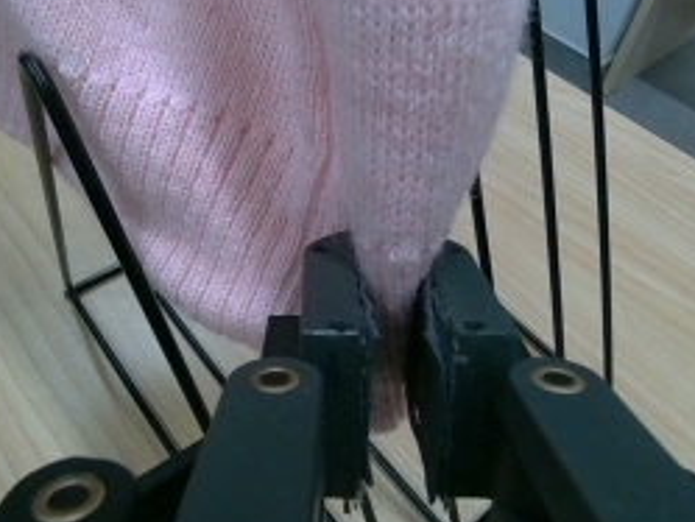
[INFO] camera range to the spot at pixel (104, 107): 5.2 inches
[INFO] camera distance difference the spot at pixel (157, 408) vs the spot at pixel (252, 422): 7.3 inches
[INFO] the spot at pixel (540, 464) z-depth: 2.4 inches
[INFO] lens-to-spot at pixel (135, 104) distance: 5.2 inches
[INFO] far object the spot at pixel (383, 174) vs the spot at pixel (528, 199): the spot at pixel (528, 199)
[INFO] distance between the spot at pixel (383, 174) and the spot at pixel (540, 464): 1.6 inches
